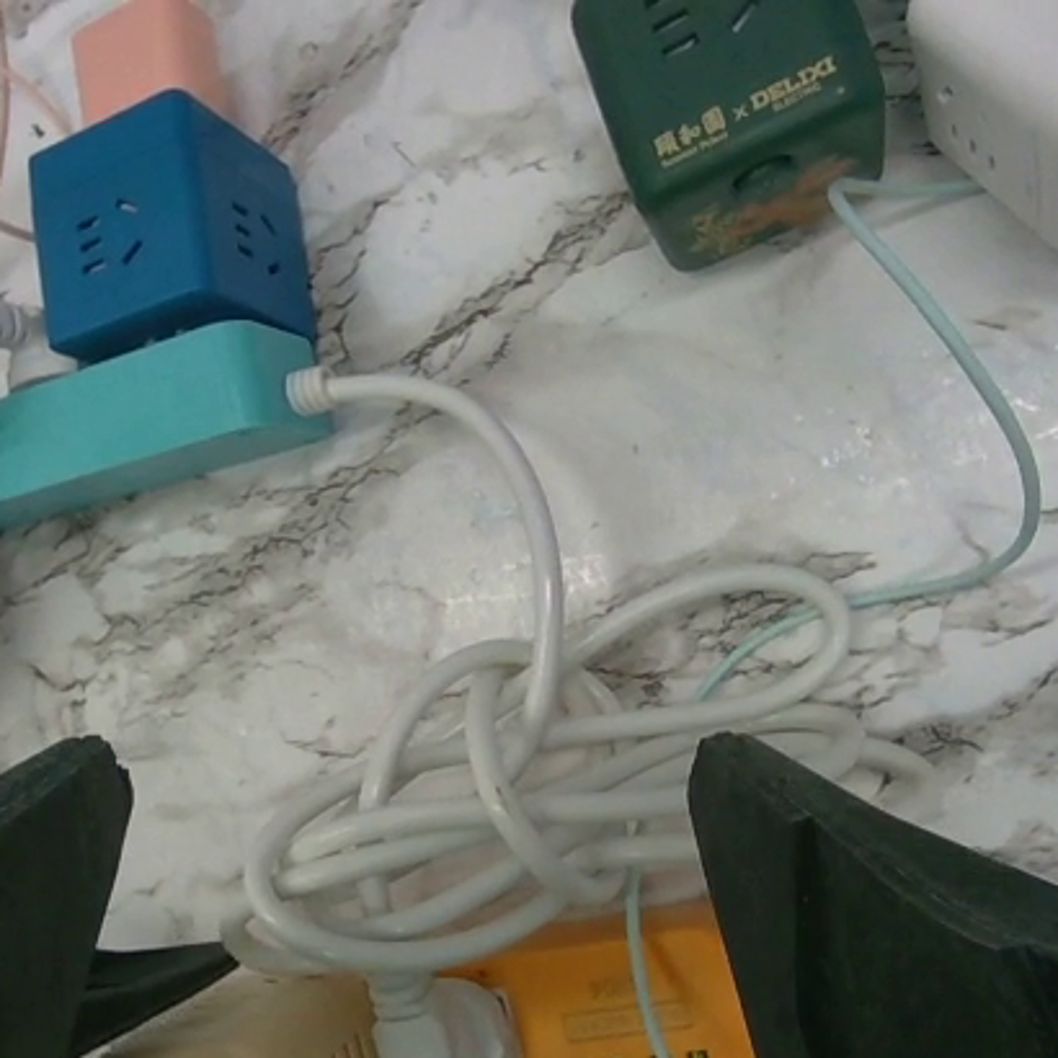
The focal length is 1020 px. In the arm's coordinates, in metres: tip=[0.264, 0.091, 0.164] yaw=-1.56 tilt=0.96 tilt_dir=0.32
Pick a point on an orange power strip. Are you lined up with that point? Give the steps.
Orange power strip: at (563, 981)
Spot straight below the gripper: (615, 708)
Error right in the picture ~ -0.014 m
Error up in the picture ~ -0.071 m
Picture right, in the arm's axes = (cos(yaw), sin(yaw)) = (cos(-1.56), sin(-1.56)) = (0.011, -1.000)
Picture up, in the arm's axes = (-sin(yaw), cos(yaw)) = (1.000, 0.011)
Move = error right * picture right + error up * picture up = -0.014 * (0.011, -1.000) + (-0.071) * (1.000, 0.011) = (-0.071, 0.013) m
New position = tip + move = (0.264, 0.091) + (-0.071, 0.013) = (0.193, 0.104) m
Length of the move = sqrt((-0.071)**2 + 0.013**2) = 0.072 m
Lined up (within 0.02 m)? 0.072 >= 0.02, so no
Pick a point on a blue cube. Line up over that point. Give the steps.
Blue cube: at (169, 220)
Spot straight below the gripper: (615, 708)
Error right in the picture ~ -0.111 m
Error up in the picture ~ 0.133 m
Picture right, in the arm's axes = (cos(yaw), sin(yaw)) = (cos(-1.56), sin(-1.56)) = (0.011, -1.000)
Picture up, in the arm's axes = (-sin(yaw), cos(yaw)) = (1.000, 0.011)
Move = error right * picture right + error up * picture up = -0.111 * (0.011, -1.000) + 0.133 * (1.000, 0.011) = (0.132, 0.112) m
New position = tip + move = (0.264, 0.091) + (0.132, 0.112) = (0.396, 0.203) m
Length of the move = sqrt(0.132**2 + 0.112**2) = 0.173 m
Already lined up (within 0.02 m)? 0.173 >= 0.02, so no
